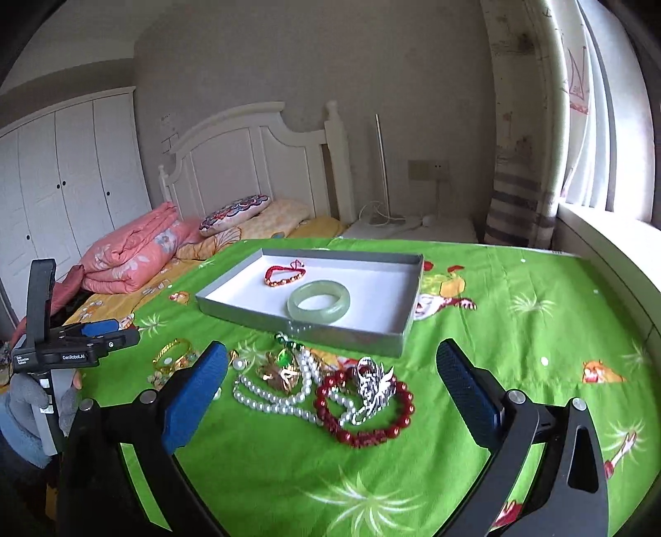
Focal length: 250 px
1. How far is pixel <275, 164> from me, looking through this camera (m)? Tell me briefly.
About 1.207 meters.
2. From the viewpoint of this shot, is pixel <309, 381> under 0.16 meters away?
no
3. How far away does pixel <251, 210> sit from the point where this was shot (m)? Tell me briefly.
Estimated at 1.080 meters.
4. Please give distance of pixel <131, 169> from pixel <339, 324>. Report lengths in m. Answer in a sentence.
I get 2.478 meters.
5. how far between pixel <309, 381> and pixel <251, 210>
Report lengths in m. Tell me briefly.
Estimated: 1.016 meters.
6. Pixel <131, 169> and pixel <334, 295>: which one is nearer to the camera? Answer in a sentence.
Pixel <334, 295> is closer.
7. Give the 3D distance separating pixel <334, 295> and pixel <275, 164>. Report lengths in m. Tell me briefly.
Roughly 1.094 meters.
8. Which object lies further away from the lens, pixel <498, 140> or pixel <339, 324>? Answer in a sentence.
Pixel <498, 140> is the farther one.
